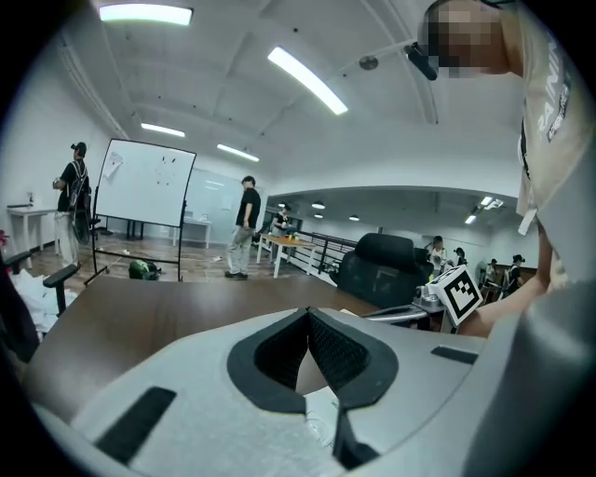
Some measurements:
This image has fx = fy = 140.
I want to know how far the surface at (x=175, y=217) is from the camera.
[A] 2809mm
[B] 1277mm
B
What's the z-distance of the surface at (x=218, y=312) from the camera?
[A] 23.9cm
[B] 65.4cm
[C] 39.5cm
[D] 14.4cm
C
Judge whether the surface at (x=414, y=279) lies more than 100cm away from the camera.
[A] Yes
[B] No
B
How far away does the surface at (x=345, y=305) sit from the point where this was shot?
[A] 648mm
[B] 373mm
A
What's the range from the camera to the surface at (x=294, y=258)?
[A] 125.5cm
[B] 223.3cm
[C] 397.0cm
C
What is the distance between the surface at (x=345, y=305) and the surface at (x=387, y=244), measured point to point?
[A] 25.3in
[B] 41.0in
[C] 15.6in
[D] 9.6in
C
